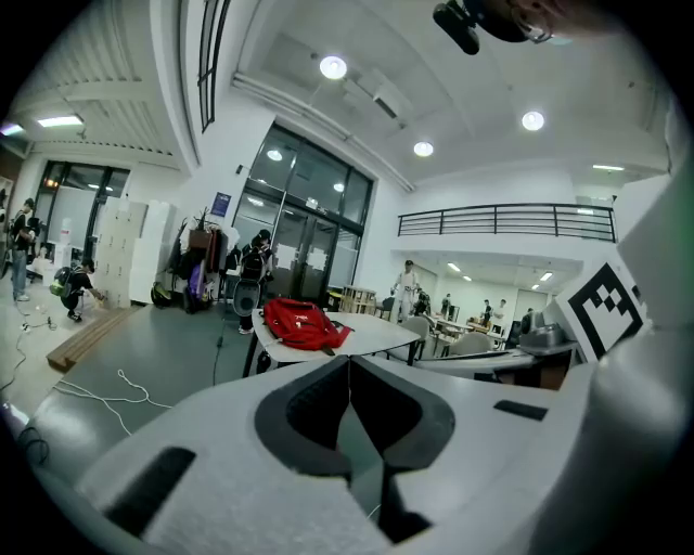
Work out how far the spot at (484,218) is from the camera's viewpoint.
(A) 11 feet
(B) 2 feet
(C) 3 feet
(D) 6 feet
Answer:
A
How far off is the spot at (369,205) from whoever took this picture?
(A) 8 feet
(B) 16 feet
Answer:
B
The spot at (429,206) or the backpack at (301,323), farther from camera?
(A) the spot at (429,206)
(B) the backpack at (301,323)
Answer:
A
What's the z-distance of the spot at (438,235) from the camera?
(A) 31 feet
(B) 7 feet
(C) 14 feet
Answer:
C
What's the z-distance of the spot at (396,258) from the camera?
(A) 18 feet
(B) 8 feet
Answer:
A
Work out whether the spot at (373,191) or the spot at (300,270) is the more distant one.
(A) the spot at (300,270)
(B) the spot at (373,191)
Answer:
B
